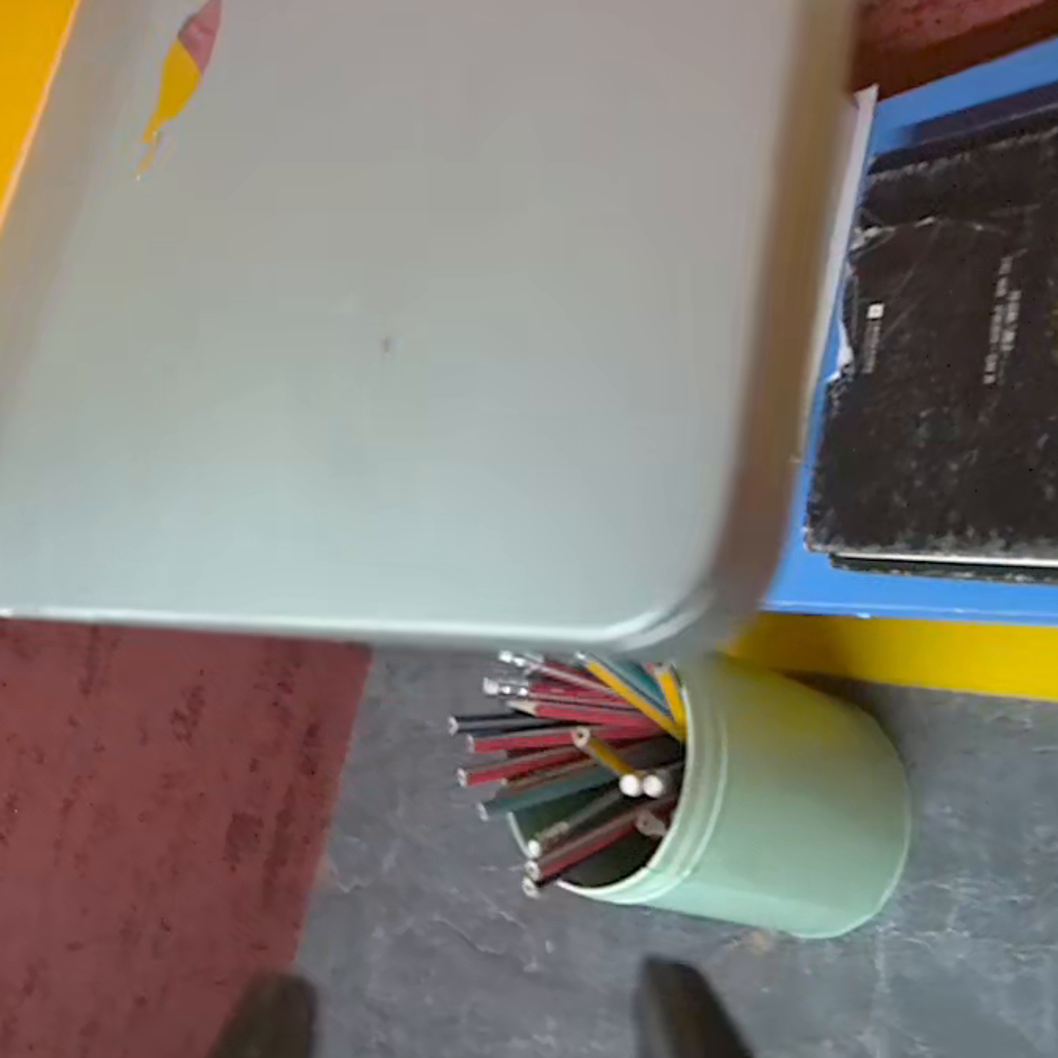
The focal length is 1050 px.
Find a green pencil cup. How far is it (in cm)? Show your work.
Pixel: (796, 818)
Endpoints: (714, 918), (812, 690)
Size in pixels = √((812 − 714)² + (918 − 690)²) = 248 px
True size ≈ 10.0 cm
Distance from the camera = focal length × true size / size in pixels = 1050 × 10.0 / 248 = 42.3 cm
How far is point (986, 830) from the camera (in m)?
0.450
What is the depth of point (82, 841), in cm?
76.5
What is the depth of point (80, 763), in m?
0.769
